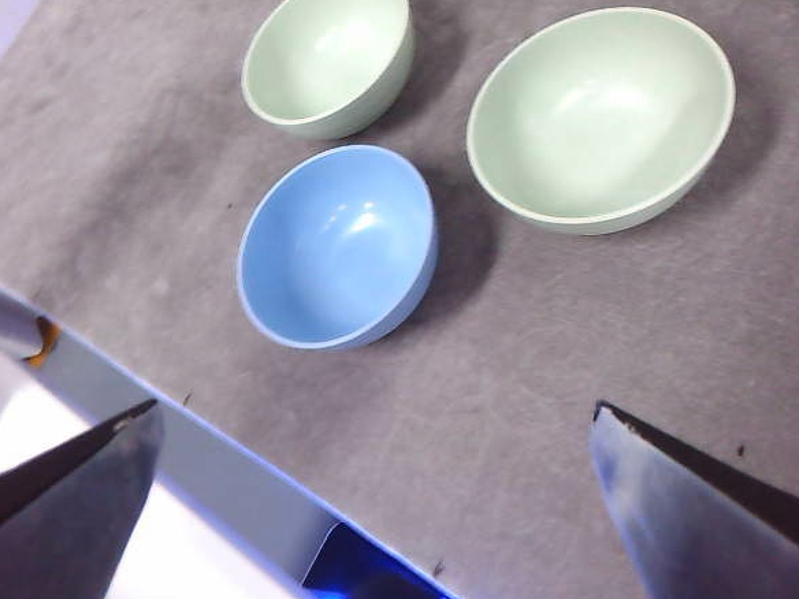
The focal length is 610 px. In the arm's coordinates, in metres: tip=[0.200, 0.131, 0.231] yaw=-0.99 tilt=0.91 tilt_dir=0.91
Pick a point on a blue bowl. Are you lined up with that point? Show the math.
Blue bowl: pixel (337, 252)
Where the gripper would land, going straight down: (541, 533)
Offset right in the picture ≈ -0.120 m
Offset up in the picture ≈ 0.187 m
Picture right, in the arm's axes = (cos(yaw), sin(yaw)) = (cos(-0.99), sin(-0.99)) = (0.549, -0.836)
Picture up, in the arm's axes = (-sin(yaw), cos(yaw)) = (0.836, 0.549)
Move = offset right × picture right + offset up × picture up = -0.120 × (0.549, -0.836) + 0.187 × (0.836, 0.549) = (0.090, 0.203) m
Target = tip + move = (0.200, 0.131) + (0.090, 0.203) = (0.290, 0.334) m
Distance to move = √(0.090² + 0.203²) = 0.222 m
Lined up (within 0.02 m)? 0.222 ≥ 0.02, so no
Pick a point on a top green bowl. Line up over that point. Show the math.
Top green bowl: pixel (329, 60)
Where the gripper would land, going straight down: (541, 533)
Offset right in the picture ≈ -0.127 m
Offset up in the picture ≈ 0.360 m
Picture right, in the arm's axes = (cos(yaw), sin(yaw)) = (cos(-0.99), sin(-0.99)) = (0.549, -0.836)
Picture up, in the arm's axes = (-sin(yaw), cos(yaw)) = (0.836, 0.549)
Move = offset right × picture right + offset up × picture up = -0.127 × (0.549, -0.836) + 0.360 × (0.836, 0.549) = (0.231, 0.304) m
Target = tip + move = (0.200, 0.131) + (0.231, 0.304) = (0.431, 0.435) m
Distance to move = √(0.231² + 0.304²) = 0.382 m
Lined up before the move (within 0.02 m)? 0.382 ≥ 0.02, so no
